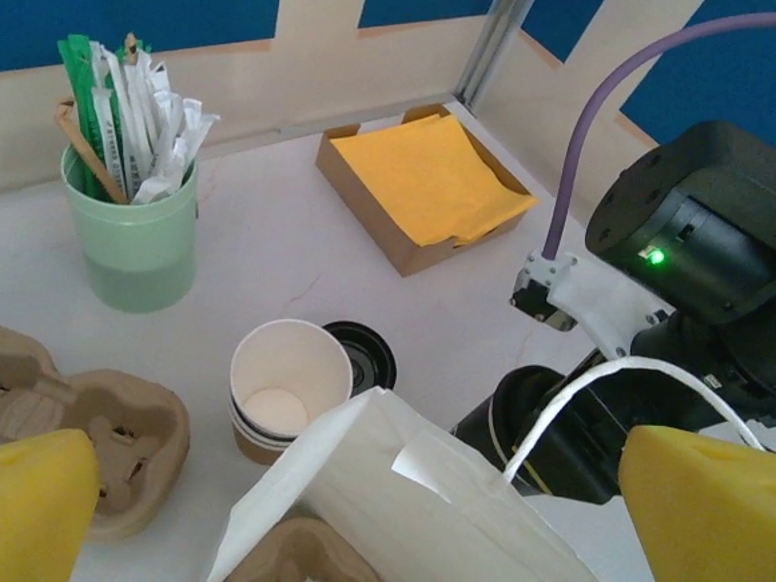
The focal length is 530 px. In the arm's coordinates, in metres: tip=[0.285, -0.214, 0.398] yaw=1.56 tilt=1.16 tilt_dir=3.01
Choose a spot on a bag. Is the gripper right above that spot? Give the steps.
Bag: at (416, 502)
Where the gripper would land: below the picture
Error right in the picture ≈ 0.085 m
Error up in the picture ≈ 0.050 m
Picture right, in the arm's axes = (cos(yaw), sin(yaw)) = (cos(1.56), sin(1.56)) = (0.011, 1.000)
Picture up, in the arm's axes = (-sin(yaw), cos(yaw)) = (-1.000, 0.011)
Move = error right × picture right + error up × picture up = 0.085 × (0.011, 1.000) + 0.050 × (-1.000, 0.011) = (-0.049, 0.086) m
Goal = tip + move = (0.285, -0.214) + (-0.049, 0.086) = (0.236, -0.128) m
Length of the move = √((-0.049)² + 0.086²) = 0.099 m
Lined up (within 0.02 m)? 0.099 ≥ 0.02, so no
